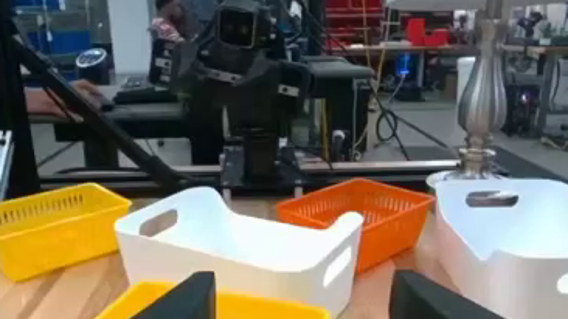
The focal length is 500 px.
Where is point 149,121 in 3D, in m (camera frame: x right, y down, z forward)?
(-0.332, -0.092, 1.233)

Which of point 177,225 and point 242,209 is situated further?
point 242,209

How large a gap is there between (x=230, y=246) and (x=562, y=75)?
3890 mm

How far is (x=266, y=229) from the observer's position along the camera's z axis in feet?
1.761

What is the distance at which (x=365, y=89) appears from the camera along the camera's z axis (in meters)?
1.461

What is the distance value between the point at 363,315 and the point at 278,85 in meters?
0.280

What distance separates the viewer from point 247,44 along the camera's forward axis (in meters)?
0.593

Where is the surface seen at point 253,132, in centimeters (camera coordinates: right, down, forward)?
(-4.6, -3.9, 75.4)

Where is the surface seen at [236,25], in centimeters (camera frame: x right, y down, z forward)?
(-5.5, -15.3, 59.0)

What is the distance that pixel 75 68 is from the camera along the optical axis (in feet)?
5.540

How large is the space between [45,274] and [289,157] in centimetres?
43.2

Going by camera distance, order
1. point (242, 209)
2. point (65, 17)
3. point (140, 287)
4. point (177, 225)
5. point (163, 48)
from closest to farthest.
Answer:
point (140, 287) < point (177, 225) < point (163, 48) < point (242, 209) < point (65, 17)

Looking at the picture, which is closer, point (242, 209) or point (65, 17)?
point (242, 209)

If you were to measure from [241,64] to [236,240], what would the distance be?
20.7 cm

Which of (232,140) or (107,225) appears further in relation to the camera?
(232,140)

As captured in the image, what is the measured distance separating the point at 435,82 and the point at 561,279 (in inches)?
148.85

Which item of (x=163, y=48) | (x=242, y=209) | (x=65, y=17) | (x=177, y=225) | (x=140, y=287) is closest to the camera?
(x=140, y=287)

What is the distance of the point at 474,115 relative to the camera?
2.174 feet

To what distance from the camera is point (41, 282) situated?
0.505m

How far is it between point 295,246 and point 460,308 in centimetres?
44.7

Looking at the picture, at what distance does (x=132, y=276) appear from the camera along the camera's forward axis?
1.389 feet

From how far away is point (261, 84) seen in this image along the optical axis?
58.0 cm

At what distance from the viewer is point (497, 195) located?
0.591m
